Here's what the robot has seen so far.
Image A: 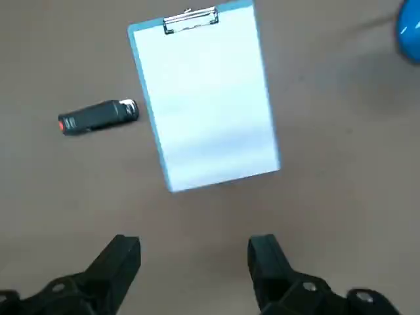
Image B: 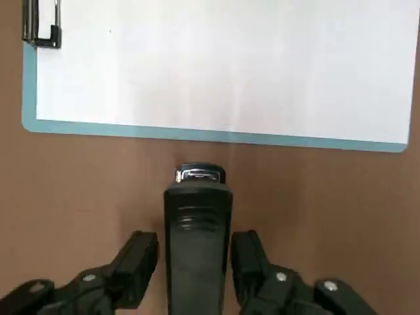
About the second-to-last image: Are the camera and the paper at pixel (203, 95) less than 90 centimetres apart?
Yes.

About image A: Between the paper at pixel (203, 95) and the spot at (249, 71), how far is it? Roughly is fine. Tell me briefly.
About 9 centimetres, straight-line.

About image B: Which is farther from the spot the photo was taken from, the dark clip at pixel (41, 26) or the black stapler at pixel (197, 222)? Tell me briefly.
Looks like the dark clip.

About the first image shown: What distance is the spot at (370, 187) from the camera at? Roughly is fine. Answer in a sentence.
It's roughly 51 centimetres from the lens.

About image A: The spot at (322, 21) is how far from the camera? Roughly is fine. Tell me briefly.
44 centimetres, roughly.

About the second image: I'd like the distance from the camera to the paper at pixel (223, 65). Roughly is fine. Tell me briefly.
Approximately 20 centimetres.

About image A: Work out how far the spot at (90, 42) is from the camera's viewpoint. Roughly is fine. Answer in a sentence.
The depth is 44 centimetres.

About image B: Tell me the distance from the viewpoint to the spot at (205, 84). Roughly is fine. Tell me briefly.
Looks like 20 centimetres.

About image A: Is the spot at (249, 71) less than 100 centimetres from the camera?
Yes.

